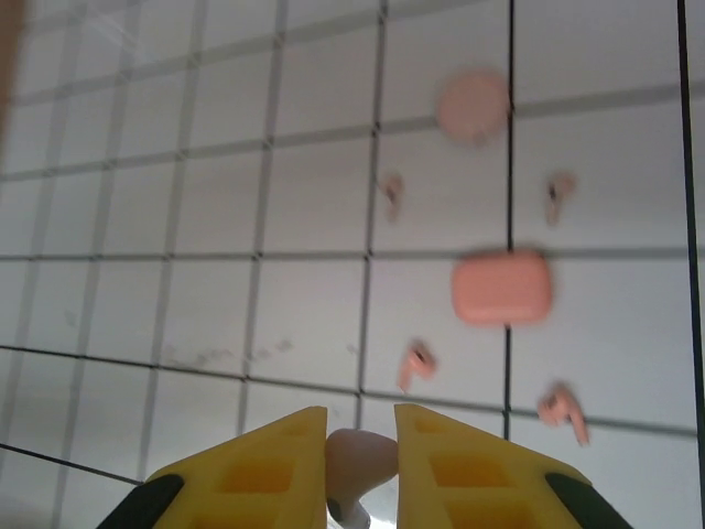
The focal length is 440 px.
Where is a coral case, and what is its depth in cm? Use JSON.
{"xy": [501, 289], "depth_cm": 27.3}
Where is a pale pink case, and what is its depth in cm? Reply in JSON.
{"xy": [473, 105], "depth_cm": 29.3}
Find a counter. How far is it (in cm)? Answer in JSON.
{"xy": [165, 220], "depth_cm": 41.4}
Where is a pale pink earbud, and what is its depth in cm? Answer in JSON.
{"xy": [359, 454], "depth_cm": 9.2}
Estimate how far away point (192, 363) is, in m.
0.374
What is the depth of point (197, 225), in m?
0.397
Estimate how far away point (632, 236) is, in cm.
26.0
